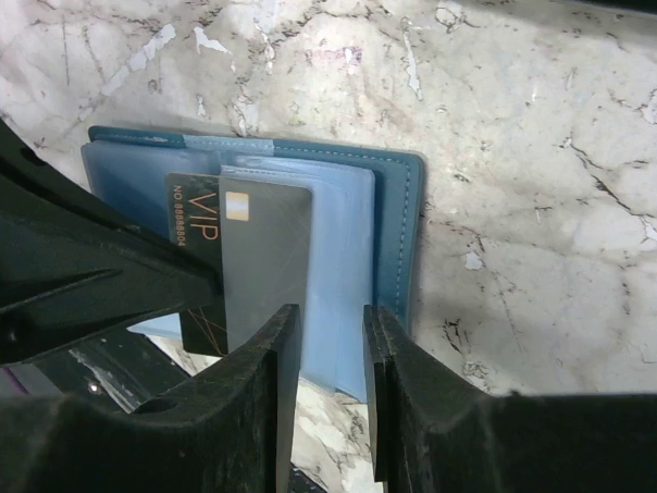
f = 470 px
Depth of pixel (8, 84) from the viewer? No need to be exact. 0.28 meters.
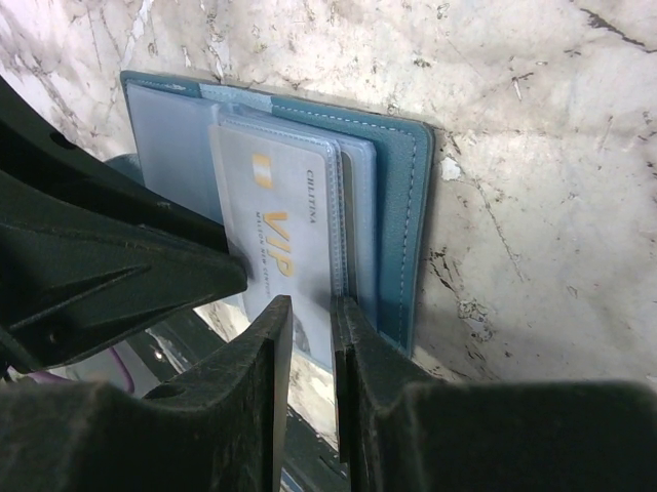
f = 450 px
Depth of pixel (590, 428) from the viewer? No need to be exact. 0.03 meters.
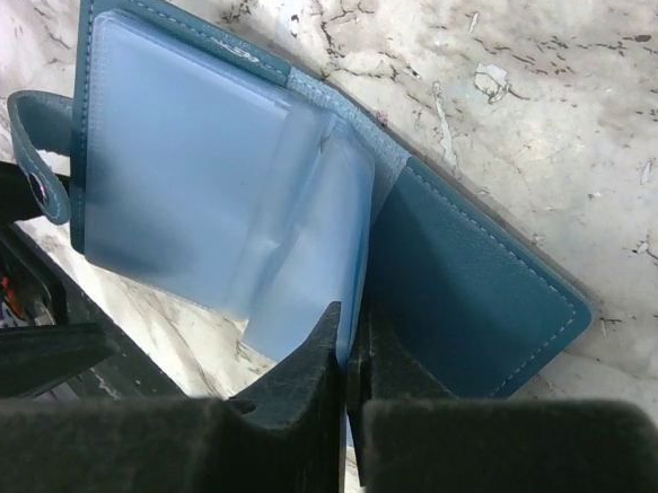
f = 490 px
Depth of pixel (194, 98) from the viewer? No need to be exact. 0.15 meters.
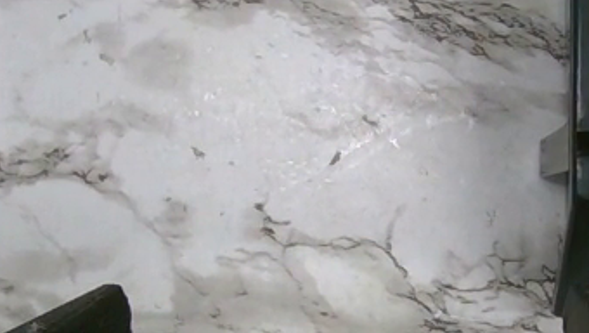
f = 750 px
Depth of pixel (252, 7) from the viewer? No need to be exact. 0.31 meters.
